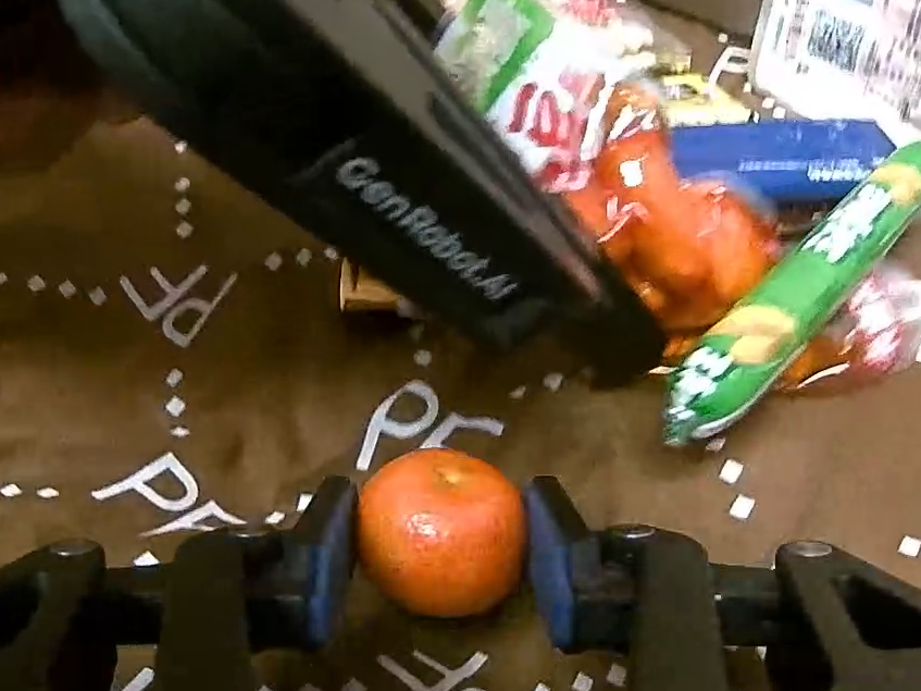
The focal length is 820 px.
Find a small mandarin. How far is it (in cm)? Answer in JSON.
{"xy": [440, 532], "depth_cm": 12.5}
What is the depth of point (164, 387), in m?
0.21
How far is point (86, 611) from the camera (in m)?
0.08
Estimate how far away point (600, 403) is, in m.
0.19
